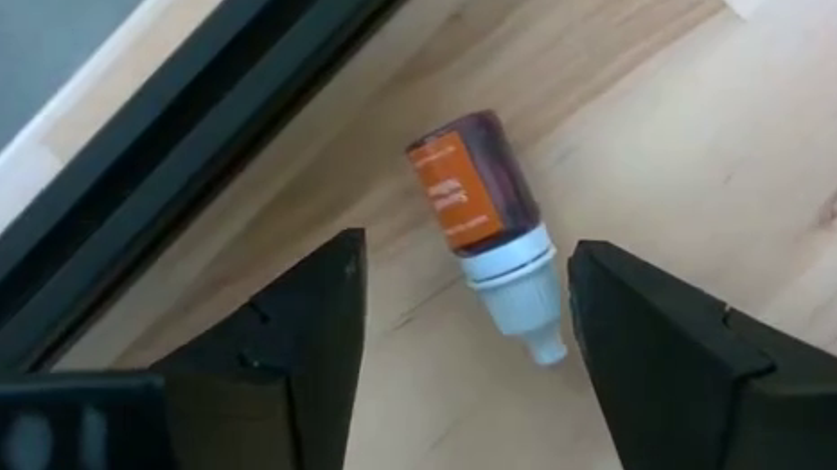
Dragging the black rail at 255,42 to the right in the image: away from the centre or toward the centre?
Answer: Toward the centre
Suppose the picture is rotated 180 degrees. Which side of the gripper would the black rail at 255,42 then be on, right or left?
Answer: Right
